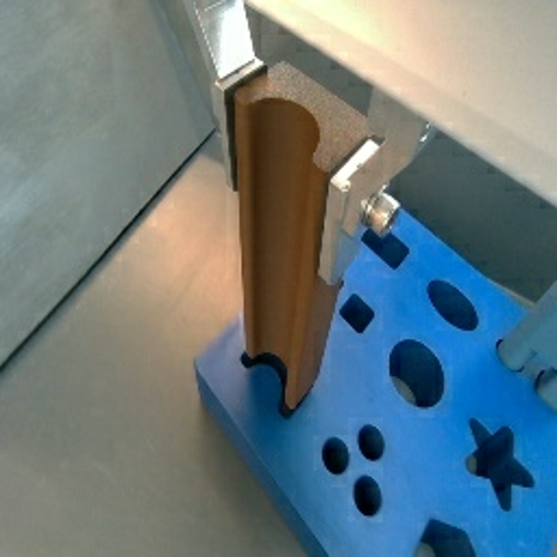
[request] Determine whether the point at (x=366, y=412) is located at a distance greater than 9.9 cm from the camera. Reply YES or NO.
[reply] YES.
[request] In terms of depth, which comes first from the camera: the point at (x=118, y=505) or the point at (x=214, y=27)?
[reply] point at (x=214, y=27)
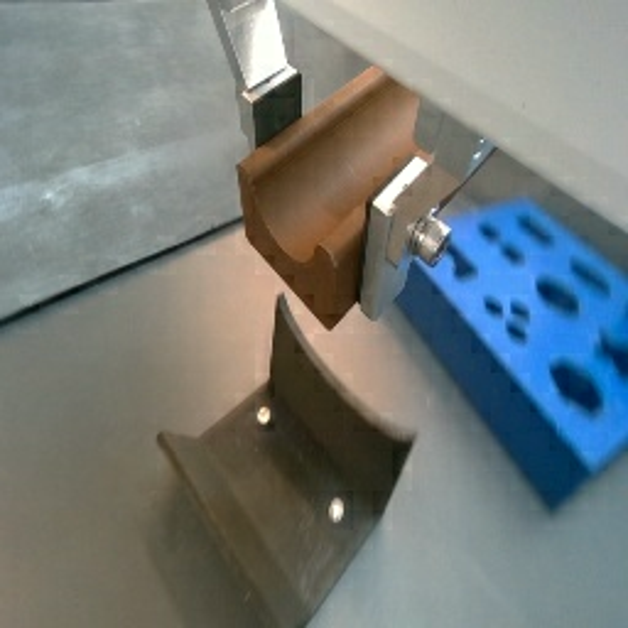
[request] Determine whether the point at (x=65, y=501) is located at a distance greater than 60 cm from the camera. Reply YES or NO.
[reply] NO.
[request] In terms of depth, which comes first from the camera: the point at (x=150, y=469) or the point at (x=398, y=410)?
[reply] point at (x=150, y=469)
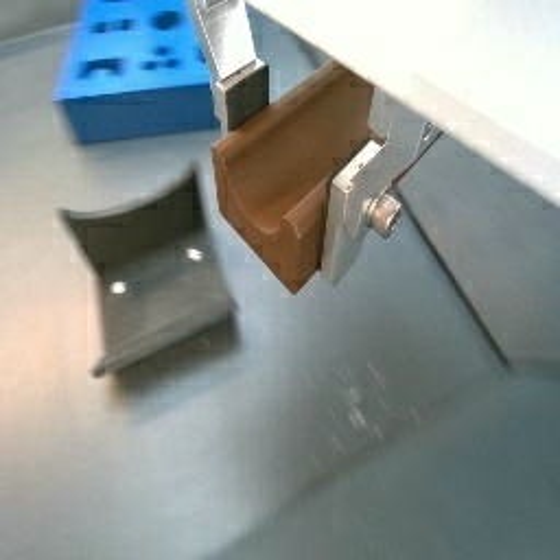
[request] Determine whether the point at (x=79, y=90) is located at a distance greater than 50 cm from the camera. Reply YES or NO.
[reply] NO.
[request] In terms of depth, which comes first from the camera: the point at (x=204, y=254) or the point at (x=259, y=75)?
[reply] point at (x=259, y=75)
